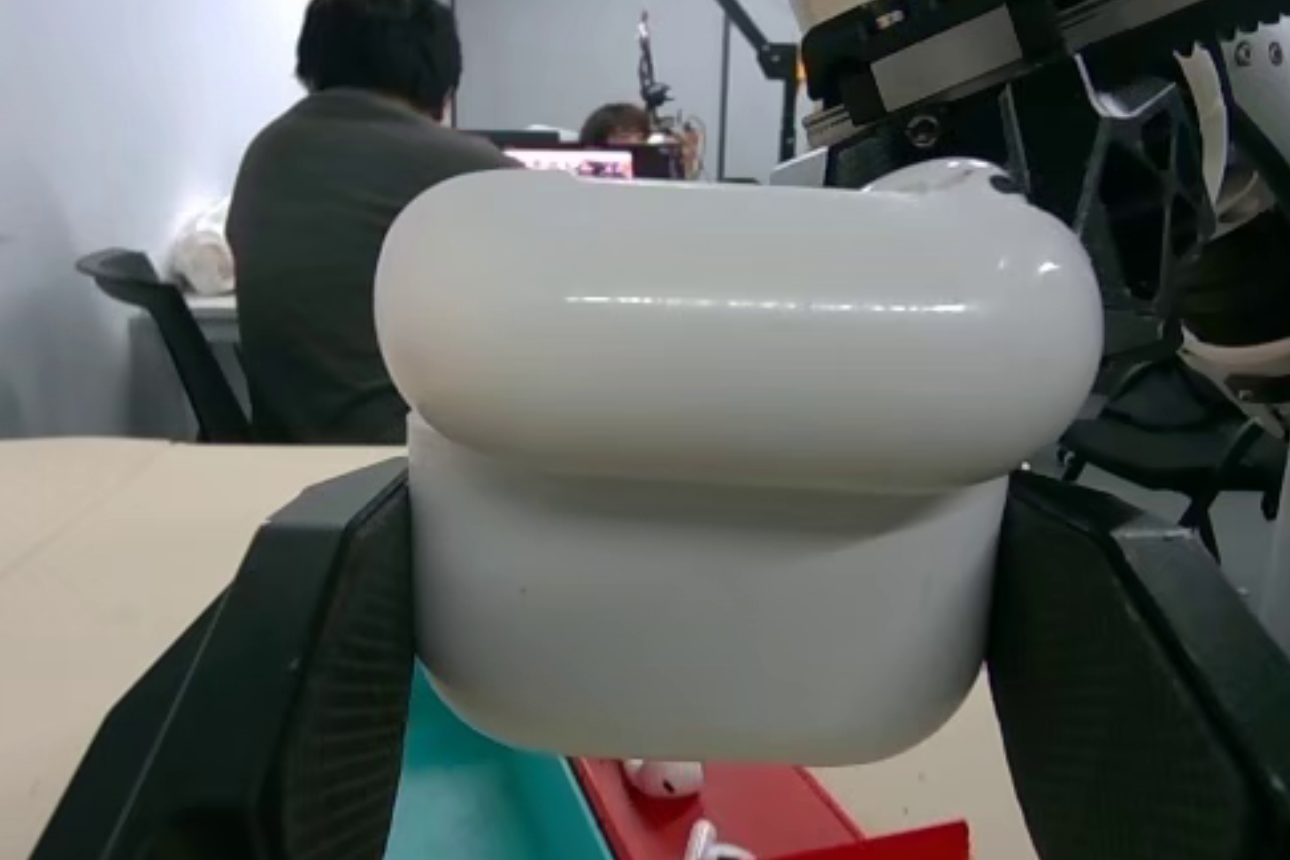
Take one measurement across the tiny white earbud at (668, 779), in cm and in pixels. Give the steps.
Physical span ~ 2.1 cm
Edge pixels: (627, 778), (701, 781)
Apparent span = sqrt((701 - 627)**2 + (781 - 778)**2) = 74 px
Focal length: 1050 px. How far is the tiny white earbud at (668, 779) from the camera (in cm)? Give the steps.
Distance from the camera = focal length * physical span / apparent span = 1050 * 2.1 / 74 = 29.8 cm
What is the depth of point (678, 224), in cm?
7.9
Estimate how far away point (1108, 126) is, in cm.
13.8
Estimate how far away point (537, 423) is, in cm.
7.7
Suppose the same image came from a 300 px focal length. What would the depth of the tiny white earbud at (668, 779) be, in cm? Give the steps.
Distance from the camera = focal length * physical span / apparent span = 300 * 2.1 / 74 = 8.5 cm
